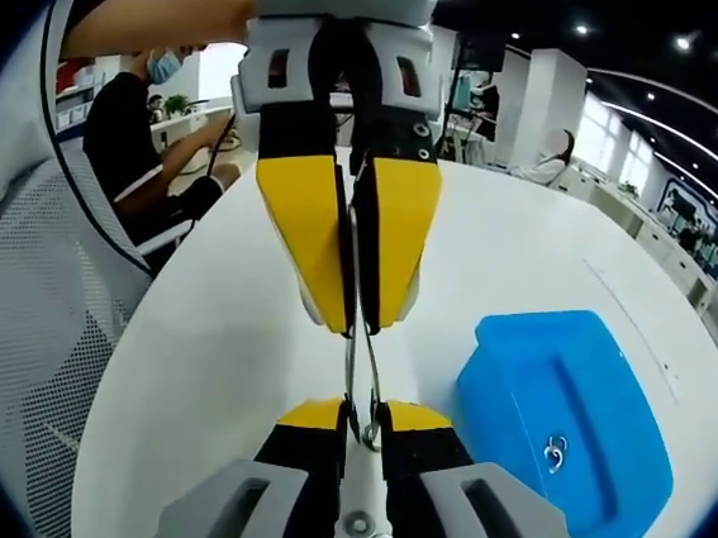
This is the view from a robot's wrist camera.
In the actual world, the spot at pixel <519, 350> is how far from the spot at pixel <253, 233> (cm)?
27.1 centimetres
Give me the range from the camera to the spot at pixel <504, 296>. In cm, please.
23.3 centimetres
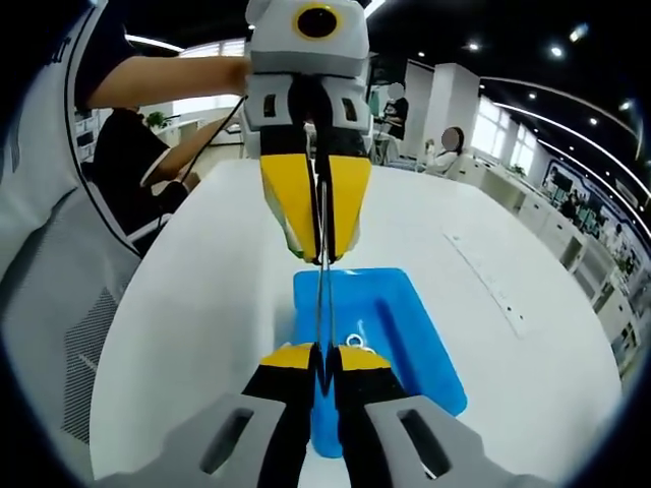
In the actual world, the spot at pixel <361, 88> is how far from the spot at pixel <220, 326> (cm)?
25.4 centimetres
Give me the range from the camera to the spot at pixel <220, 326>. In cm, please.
20.0 centimetres
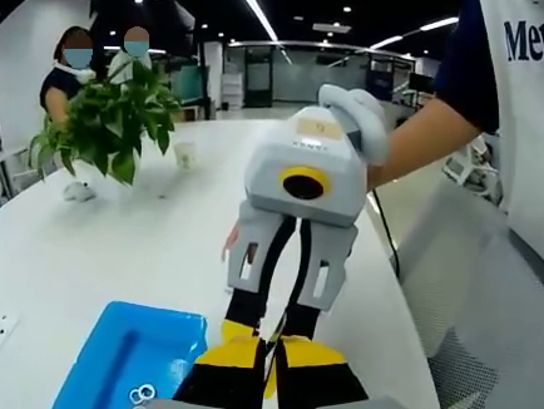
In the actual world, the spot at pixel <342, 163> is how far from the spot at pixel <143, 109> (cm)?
52.5 centimetres
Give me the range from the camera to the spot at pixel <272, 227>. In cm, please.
18.4 centimetres
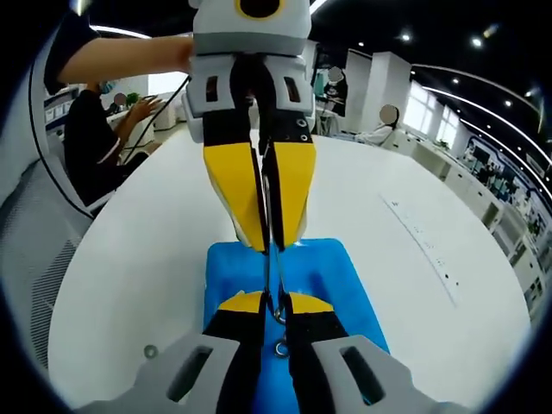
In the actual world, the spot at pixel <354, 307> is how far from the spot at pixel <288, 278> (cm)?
7.8 centimetres
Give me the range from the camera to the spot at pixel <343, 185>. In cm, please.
37.9 centimetres
